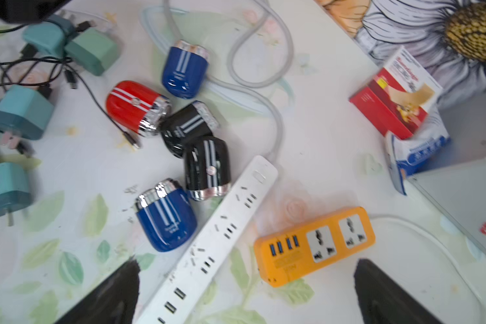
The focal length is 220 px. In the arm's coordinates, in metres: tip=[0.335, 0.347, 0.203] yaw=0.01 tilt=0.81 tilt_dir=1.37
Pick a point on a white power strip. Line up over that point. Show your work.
White power strip: at (217, 238)
Going straight down, the gripper lands at: (215, 240)
Gap right in the picture: about 0.002 m
Gap up in the picture: about 0.002 m
Picture right, in the arm's axes = (cos(yaw), sin(yaw)) = (cos(0.01), sin(0.01)) = (1.000, 0.010)
Picture up, in the arm's axes = (-sin(yaw), cos(yaw)) = (-0.010, 1.000)
Move = gap right * picture right + gap up * picture up = 0.002 * (1.000, 0.010) + 0.002 * (-0.010, 1.000) = (0.002, 0.002) m
Goal = tip + move = (0.335, 0.347) + (0.002, 0.002) = (0.337, 0.349) m
Distance to move = sqrt(0.002^2 + 0.002^2) = 0.003 m
Lined up before the move (within 0.02 m)? 0.003 < 0.02, so yes
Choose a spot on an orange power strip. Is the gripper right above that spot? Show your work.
Orange power strip: at (315, 243)
Going straight down, the gripper lands at: (215, 240)
Gap right in the picture: about 0.123 m
Gap up in the picture: about -0.003 m
Picture right, in the arm's axes = (cos(yaw), sin(yaw)) = (cos(0.01), sin(0.01)) = (1.000, 0.010)
Picture up, in the arm's axes = (-sin(yaw), cos(yaw)) = (-0.010, 1.000)
Move = gap right * picture right + gap up * picture up = 0.123 * (1.000, 0.010) + (-0.003) * (-0.010, 1.000) = (0.123, -0.002) m
Goal = tip + move = (0.335, 0.347) + (0.123, -0.002) = (0.458, 0.345) m
Distance to move = sqrt(0.123^2 + (-0.002)^2) = 0.123 m
Lined up (within 0.02 m)? 0.123 >= 0.02, so no
